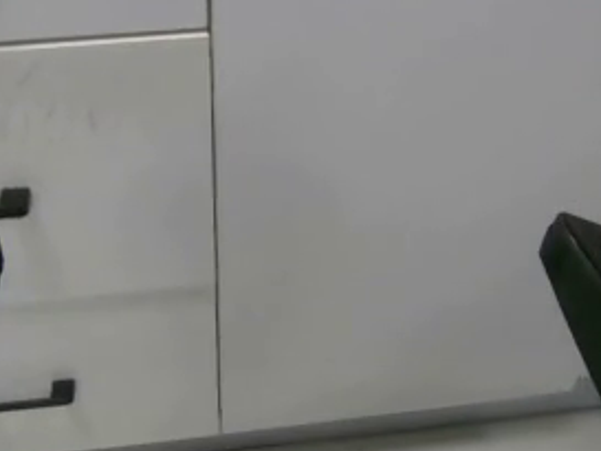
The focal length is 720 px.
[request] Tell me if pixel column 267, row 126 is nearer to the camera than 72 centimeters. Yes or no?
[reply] yes
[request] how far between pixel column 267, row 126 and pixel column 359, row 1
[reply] 10.4 centimeters
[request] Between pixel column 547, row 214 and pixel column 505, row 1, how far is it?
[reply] 20.2 centimeters
